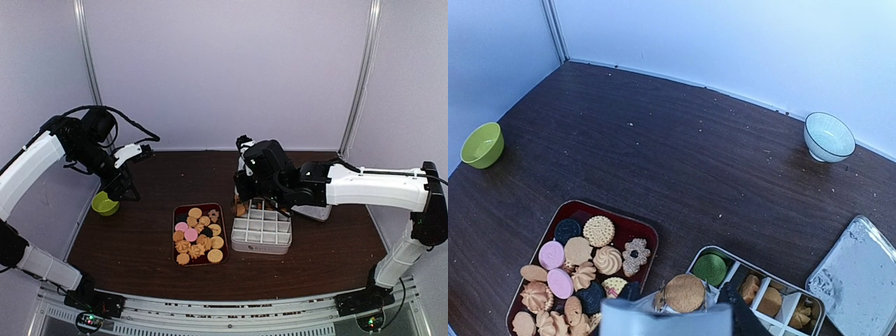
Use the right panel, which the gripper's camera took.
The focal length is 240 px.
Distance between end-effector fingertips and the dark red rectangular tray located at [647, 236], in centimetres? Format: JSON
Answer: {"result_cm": 23.9}
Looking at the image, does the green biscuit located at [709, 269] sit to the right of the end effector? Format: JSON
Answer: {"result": true}
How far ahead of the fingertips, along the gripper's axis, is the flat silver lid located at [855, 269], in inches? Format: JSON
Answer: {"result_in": 5.1}
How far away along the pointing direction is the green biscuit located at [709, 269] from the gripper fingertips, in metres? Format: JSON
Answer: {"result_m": 0.134}
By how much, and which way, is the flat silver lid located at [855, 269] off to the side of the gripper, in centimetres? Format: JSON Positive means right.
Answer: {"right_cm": 28.6}
